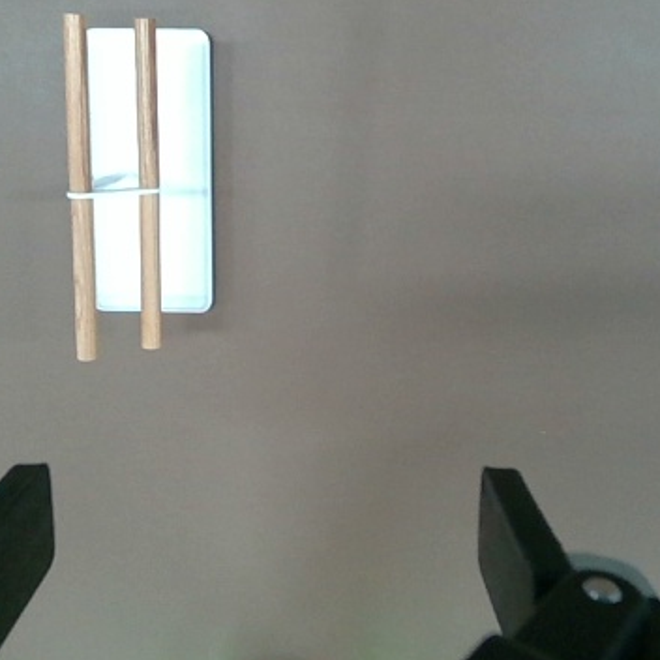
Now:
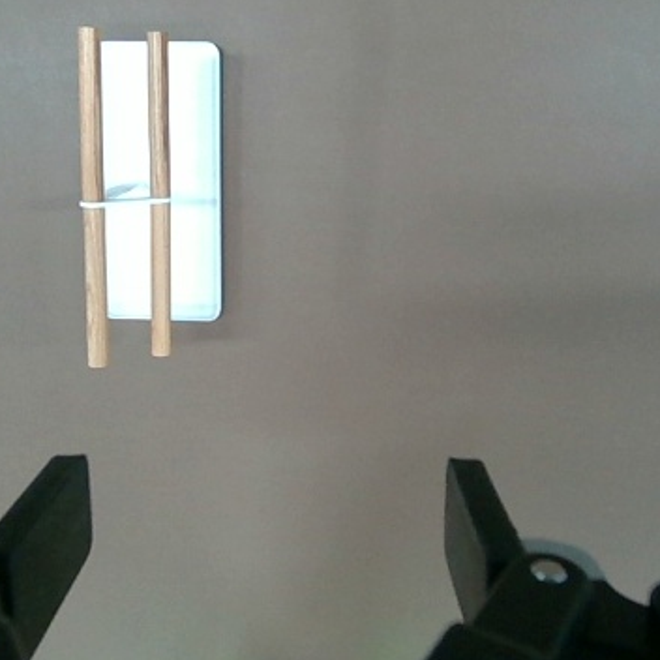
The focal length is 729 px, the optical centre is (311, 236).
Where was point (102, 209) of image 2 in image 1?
[90, 199]
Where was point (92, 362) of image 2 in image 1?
[81, 355]
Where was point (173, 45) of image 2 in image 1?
[161, 33]
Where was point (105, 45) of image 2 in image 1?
[92, 33]
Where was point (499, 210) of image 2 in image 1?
[493, 199]
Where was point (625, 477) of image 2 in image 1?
[620, 467]
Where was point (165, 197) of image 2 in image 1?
[155, 188]
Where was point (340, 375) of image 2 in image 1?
[333, 367]
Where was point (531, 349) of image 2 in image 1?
[526, 340]
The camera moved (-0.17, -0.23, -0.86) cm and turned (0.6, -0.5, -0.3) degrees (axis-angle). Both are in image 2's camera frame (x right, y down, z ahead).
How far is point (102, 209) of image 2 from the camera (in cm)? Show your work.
Match in image 1: (90, 199)
Lens distortion: small
Without the rotation = (90, 199) rotated by (-0.6, 0.5, 0.3) degrees = (97, 206)
Shift in x = 97 - 102 = -5 px, too small to triangulate
Depth ≈ 53.1 cm
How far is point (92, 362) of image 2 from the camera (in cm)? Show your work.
Match in image 1: (81, 355)
Lens distortion: small
Without the rotation = (81, 355) rotated by (-0.6, 0.5, 0.3) degrees = (87, 361)
Shift in x = 87 - 92 = -5 px, too small to triangulate
Depth ≈ 55.1 cm
